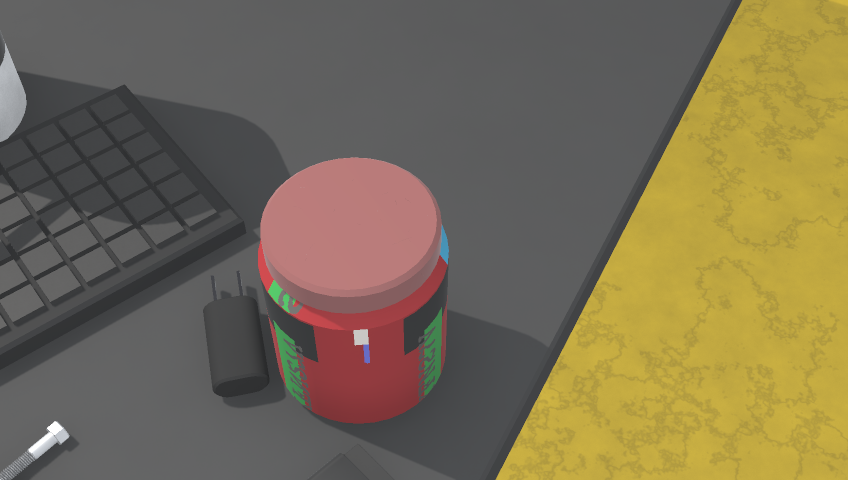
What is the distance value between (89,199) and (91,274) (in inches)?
1.96

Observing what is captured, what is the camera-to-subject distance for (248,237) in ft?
1.788

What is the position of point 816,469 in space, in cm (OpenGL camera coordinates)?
(49.7, -29.0, -131.9)

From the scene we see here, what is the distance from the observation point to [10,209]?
0.535m

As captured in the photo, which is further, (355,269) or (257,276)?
(257,276)

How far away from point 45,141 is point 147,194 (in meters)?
0.073

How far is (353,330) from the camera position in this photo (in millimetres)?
411

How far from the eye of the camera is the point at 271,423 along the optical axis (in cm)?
47.6

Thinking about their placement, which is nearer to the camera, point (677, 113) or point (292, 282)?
point (292, 282)

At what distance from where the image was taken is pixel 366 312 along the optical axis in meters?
0.411

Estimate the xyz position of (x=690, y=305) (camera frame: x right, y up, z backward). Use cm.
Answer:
(37.8, -9.3, -147.8)

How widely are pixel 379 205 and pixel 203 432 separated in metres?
0.139

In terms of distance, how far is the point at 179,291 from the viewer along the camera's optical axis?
52.3 cm

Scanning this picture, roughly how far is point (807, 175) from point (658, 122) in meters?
1.137

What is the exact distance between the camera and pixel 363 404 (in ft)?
1.498

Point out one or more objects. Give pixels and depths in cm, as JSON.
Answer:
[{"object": "jar", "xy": [355, 288], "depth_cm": 39.9}]

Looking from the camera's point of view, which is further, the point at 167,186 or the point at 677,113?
the point at 677,113

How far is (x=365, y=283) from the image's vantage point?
40.1cm
